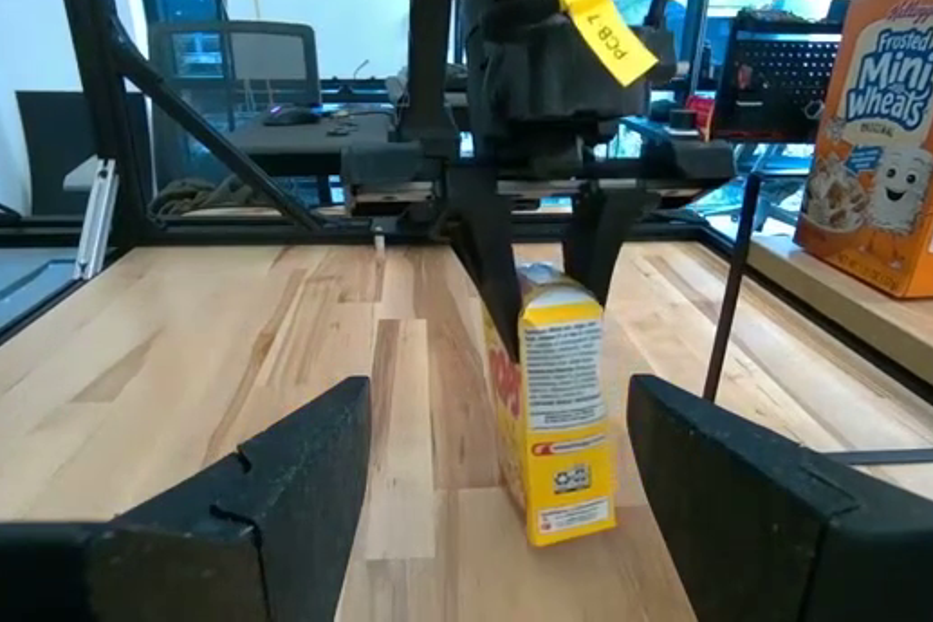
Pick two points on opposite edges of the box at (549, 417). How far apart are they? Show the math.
Real span ~ 13.0 cm
Opposite edges: (538, 266), (559, 539)
Apparent span = sqrt((559 - 538)**2 + (539 - 266)**2) = 274 px
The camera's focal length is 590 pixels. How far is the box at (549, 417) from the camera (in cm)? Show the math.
Depth = focal length * real span / apparent span = 590 * 13.0 / 274 = 28.0 cm
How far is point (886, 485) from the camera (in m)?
0.064
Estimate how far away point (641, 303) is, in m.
0.589
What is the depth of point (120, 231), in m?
0.720
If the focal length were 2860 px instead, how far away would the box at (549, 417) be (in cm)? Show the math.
Depth = focal length * real span / apparent span = 2860 * 13.0 / 274 = 135.7 cm
